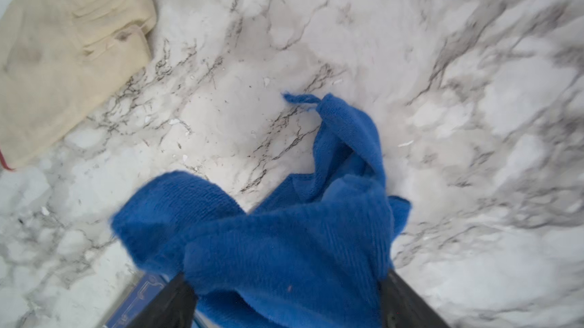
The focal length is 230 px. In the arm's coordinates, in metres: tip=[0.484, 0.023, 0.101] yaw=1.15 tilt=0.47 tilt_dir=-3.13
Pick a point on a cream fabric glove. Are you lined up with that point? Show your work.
Cream fabric glove: at (64, 49)
Where the gripper would land: (304, 213)
Gap right in the image ≈ -0.226 m
Gap up in the image ≈ 0.136 m
Image right, in the arm's axes = (cos(yaw), sin(yaw)) = (cos(1.15), sin(1.15)) = (0.408, 0.913)
Image up, in the arm's axes = (-sin(yaw), cos(yaw)) = (-0.913, 0.408)
Move = gap right × image right + gap up × image up = -0.226 × (0.408, 0.913) + 0.136 × (-0.913, 0.408) = (-0.216, -0.151) m
New position = tip + move = (0.484, 0.023) + (-0.216, -0.151) = (0.268, -0.128) m
Distance to move = √((-0.216)² + (-0.151)²) = 0.264 m
Lined up (within 0.02 m)? 0.264 ≥ 0.02, so no
